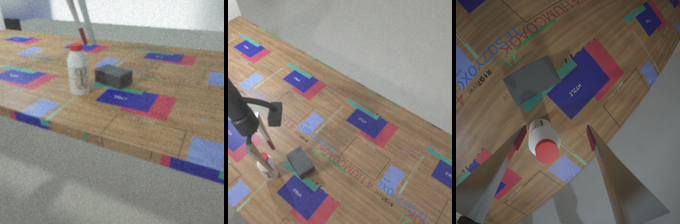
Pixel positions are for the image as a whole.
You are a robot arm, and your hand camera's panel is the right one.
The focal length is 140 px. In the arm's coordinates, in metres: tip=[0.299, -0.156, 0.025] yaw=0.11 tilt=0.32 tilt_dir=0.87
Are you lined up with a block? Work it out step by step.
Block: pixel (531, 80)
Going straight down, the gripper lands at: (546, 115)
Offset right in the picture: about -0.028 m
Offset up in the picture: about 0.066 m
Picture right, in the arm's axes = (cos(yaw), sin(yaw)) = (cos(0.11), sin(0.11)) = (0.994, 0.110)
Picture up, in the arm's axes = (-sin(yaw), cos(yaw)) = (-0.110, 0.994)
Move = offset right * picture right + offset up * picture up = -0.028 * (0.994, 0.110) + 0.066 * (-0.110, 0.994) = (-0.035, 0.063) m
New position = tip + move = (0.299, -0.156) + (-0.035, 0.063) = (0.264, -0.093) m
Distance to move = sqrt((-0.035)^2 + 0.063^2) = 0.072 m
Lined up (within 0.02 m)? 0.072 >= 0.02, so no
